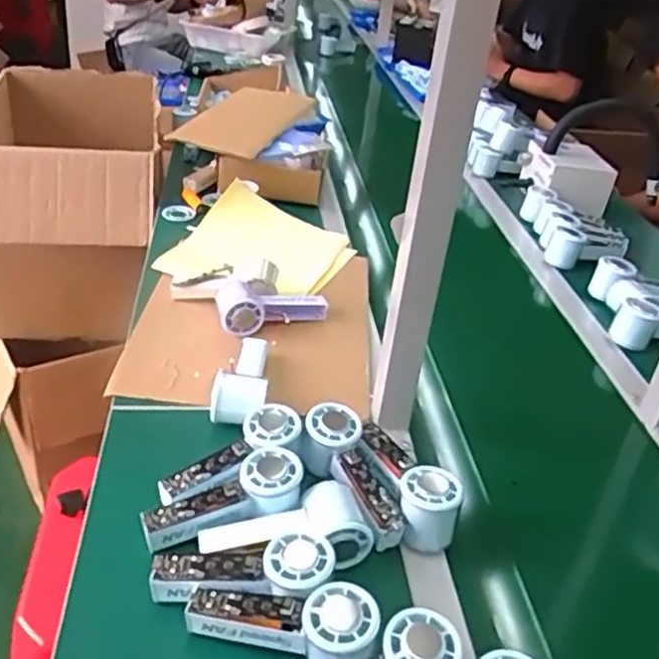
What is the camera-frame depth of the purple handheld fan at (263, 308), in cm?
93.1
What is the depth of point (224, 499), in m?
0.627
